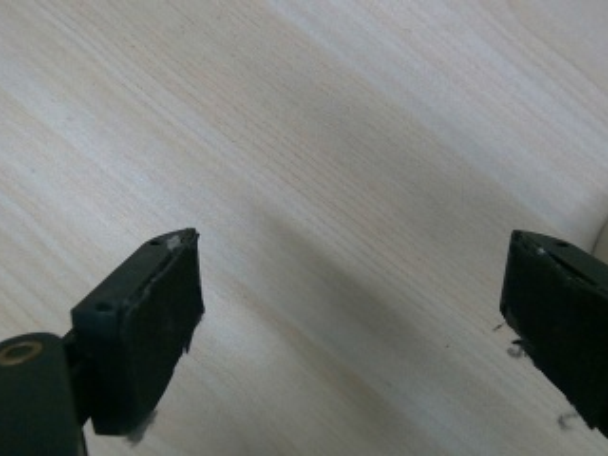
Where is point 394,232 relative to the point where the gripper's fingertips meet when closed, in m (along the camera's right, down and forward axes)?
(0.019, -0.005, 0.029)

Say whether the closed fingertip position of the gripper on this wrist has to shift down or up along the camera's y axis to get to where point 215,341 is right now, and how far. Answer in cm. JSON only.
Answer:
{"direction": "down", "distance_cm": 3.3}

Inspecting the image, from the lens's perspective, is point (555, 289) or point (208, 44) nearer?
point (555, 289)

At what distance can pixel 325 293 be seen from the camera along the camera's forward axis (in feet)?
0.466

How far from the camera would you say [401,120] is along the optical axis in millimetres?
141

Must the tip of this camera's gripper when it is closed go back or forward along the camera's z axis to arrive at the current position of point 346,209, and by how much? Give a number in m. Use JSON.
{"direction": "forward", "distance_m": 0.030}

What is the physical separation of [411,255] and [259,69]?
0.083 meters

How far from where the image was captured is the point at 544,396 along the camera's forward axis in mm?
138

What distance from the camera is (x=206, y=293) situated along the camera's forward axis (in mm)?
144

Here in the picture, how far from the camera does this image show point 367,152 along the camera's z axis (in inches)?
5.59

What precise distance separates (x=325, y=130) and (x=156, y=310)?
0.297 ft

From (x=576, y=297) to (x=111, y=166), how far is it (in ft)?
0.465

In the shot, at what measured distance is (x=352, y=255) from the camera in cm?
14.2

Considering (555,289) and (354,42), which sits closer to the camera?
(555,289)

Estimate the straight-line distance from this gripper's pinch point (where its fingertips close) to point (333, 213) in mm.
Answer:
32

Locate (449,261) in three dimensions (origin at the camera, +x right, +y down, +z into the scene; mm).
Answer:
(50, 11, 140)

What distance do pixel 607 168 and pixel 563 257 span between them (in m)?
0.085

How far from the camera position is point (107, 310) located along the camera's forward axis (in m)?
0.064

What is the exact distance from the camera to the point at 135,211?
14.5cm

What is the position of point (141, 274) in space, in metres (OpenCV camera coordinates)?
(-0.029, 0.008, 0.074)

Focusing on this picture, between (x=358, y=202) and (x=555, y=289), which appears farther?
(x=358, y=202)

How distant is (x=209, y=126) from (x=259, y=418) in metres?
0.103

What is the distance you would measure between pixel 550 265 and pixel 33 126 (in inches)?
6.48

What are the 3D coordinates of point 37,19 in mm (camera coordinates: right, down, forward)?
(-95, -74, 148)

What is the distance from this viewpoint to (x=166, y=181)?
0.145m
